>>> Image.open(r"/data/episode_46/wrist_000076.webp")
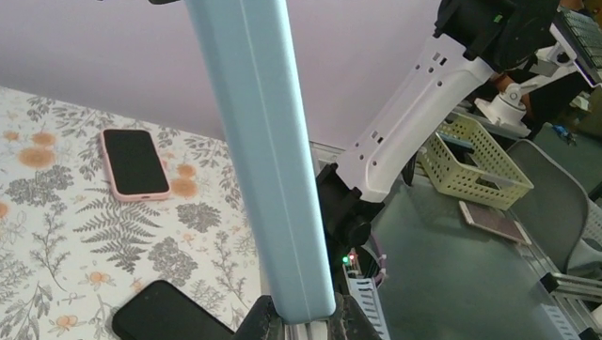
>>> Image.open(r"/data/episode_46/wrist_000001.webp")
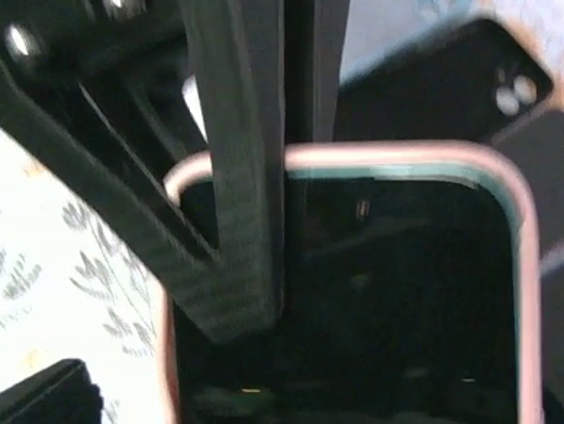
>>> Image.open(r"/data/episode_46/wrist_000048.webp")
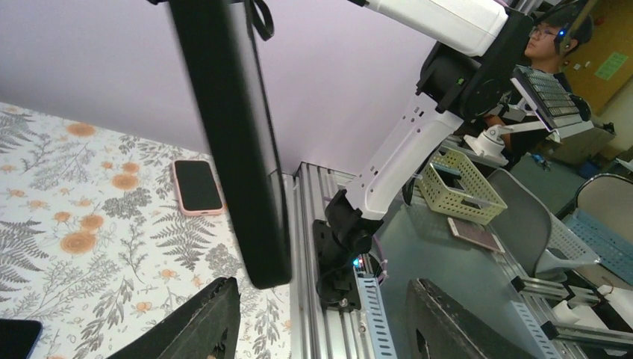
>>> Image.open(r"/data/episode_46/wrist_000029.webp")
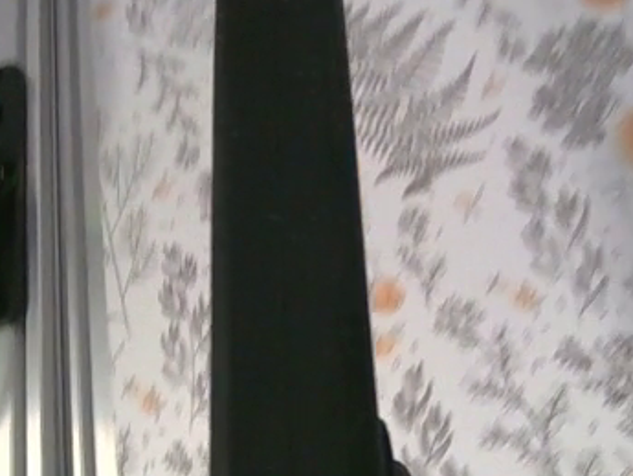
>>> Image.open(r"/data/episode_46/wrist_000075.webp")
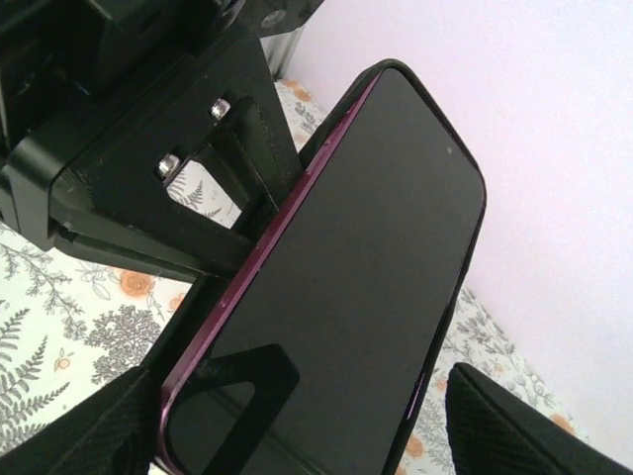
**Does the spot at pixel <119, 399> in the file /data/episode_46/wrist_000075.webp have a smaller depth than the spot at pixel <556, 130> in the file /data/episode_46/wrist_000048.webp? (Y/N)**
Y

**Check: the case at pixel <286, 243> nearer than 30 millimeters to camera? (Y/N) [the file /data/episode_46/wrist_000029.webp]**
N

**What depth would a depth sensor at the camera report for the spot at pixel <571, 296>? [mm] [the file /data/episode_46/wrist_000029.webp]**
386 millimeters

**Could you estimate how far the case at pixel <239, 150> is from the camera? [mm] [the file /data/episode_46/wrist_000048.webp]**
72 millimeters

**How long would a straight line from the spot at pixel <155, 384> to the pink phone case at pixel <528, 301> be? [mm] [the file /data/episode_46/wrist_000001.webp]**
242 millimeters

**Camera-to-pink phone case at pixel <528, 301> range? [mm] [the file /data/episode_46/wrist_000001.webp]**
100 millimeters

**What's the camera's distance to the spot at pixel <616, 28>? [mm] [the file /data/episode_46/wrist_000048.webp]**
4151 millimeters

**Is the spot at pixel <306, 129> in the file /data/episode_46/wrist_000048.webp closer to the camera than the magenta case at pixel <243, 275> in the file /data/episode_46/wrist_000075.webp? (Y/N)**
N

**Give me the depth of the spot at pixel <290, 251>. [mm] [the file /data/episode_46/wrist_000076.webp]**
74 millimeters

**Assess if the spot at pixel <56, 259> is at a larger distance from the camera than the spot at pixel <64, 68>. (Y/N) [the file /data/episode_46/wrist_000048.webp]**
N

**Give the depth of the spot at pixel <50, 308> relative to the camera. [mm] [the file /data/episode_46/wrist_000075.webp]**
340 millimeters

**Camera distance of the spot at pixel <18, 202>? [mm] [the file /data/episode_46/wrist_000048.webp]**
471 millimeters

